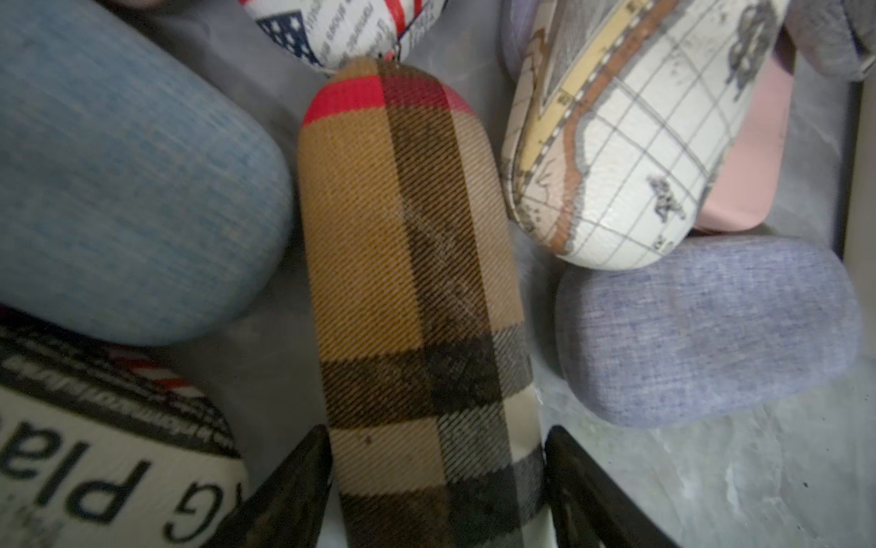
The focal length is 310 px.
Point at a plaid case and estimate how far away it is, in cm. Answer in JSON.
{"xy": [407, 246], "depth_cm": 7.5}
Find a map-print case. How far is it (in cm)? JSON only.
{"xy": [611, 157], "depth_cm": 7.9}
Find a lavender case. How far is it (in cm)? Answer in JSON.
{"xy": [701, 328], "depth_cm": 10.9}
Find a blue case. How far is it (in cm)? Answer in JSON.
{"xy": [132, 190], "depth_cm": 6.3}
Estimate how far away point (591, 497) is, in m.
0.068
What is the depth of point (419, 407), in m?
0.074
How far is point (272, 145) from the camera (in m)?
0.078
